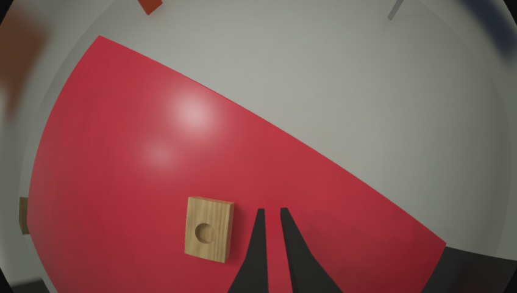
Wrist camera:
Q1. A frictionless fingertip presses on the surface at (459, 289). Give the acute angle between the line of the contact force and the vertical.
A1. about 90°

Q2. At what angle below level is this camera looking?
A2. about 77°

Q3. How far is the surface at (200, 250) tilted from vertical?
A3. about 90°

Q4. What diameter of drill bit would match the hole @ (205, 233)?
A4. about 0.026 m

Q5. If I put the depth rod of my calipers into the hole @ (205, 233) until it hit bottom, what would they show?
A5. about 0.010 m

